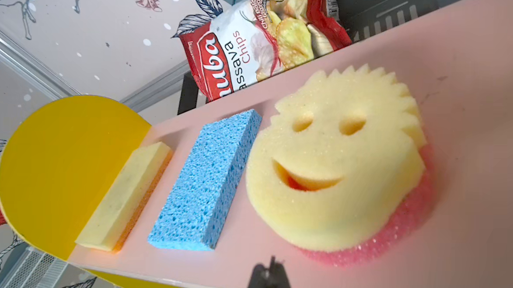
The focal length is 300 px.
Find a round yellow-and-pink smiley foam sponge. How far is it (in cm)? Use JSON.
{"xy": [335, 164], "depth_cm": 14.2}
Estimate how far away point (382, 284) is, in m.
0.133
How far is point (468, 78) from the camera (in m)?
0.173
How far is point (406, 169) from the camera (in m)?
0.126
